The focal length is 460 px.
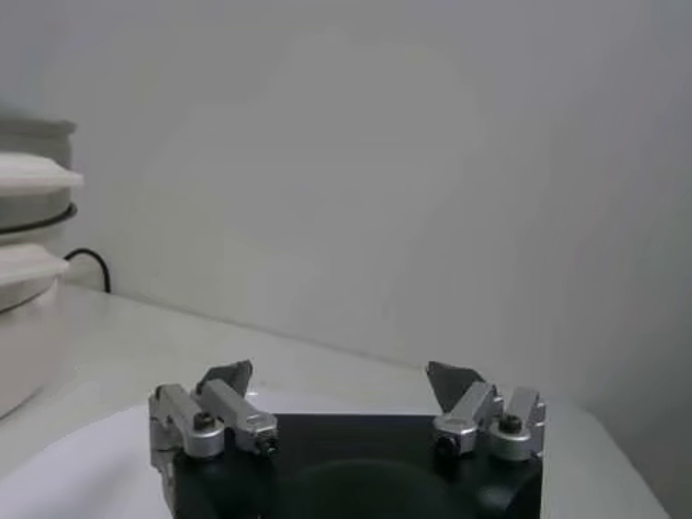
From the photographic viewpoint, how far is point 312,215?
0.54 metres

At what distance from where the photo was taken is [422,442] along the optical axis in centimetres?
15.5

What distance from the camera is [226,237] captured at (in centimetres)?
56.6

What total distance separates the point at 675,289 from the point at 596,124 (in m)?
0.19

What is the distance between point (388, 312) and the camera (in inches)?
21.69

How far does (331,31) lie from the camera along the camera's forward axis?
1.636 ft

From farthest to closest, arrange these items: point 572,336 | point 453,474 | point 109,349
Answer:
1. point 572,336
2. point 109,349
3. point 453,474

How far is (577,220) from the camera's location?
1.628 feet

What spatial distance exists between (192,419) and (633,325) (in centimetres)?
51.0

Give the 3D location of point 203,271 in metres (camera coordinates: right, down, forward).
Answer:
(-0.183, 0.015, 0.580)

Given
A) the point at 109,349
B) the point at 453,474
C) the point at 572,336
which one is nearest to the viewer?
the point at 453,474

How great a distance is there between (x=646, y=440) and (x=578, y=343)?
5.44 inches

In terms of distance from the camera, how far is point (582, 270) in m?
0.51

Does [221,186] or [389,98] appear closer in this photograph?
[389,98]

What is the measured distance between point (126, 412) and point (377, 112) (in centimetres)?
38.0

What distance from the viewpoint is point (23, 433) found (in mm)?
323

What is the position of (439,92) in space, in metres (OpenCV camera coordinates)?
(0.097, -0.176, 0.492)

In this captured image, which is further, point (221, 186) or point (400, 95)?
point (221, 186)

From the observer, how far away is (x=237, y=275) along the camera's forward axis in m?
0.57

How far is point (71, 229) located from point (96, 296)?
0.10 meters

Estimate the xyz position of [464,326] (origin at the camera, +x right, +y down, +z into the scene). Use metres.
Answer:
(0.135, 0.077, 0.540)

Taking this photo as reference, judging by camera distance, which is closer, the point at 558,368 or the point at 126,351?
the point at 126,351

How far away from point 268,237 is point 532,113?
31.8 centimetres
